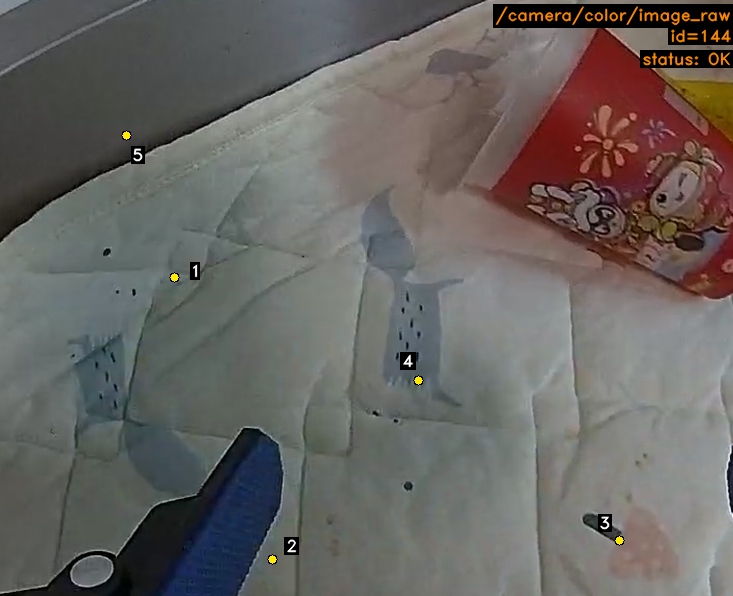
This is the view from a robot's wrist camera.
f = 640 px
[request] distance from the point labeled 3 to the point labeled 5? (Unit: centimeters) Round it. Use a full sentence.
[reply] As the crow flies, the point labeled 3 to the point labeled 5 is 20cm.
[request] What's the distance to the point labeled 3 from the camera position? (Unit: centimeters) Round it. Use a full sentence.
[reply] The distance between the camera and the point labeled 3 comes out to 19cm.
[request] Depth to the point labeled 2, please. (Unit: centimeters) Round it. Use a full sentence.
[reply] The camera sees the point labeled 2 at a depth of 19cm.
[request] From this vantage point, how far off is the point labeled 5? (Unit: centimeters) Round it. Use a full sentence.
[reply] Along the camera's viewing axis, the point labeled 5 is 18cm out.
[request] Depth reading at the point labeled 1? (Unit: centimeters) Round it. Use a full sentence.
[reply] The distance between the lens and the point labeled 1 is 22cm.
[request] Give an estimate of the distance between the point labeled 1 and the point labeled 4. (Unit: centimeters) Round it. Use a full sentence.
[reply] Measured point to point, the point labeled 1 and the point labeled 4 are 9cm apart.
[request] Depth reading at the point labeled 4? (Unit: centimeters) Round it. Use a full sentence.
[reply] From the lens, the point labeled 4 is about 22cm away.
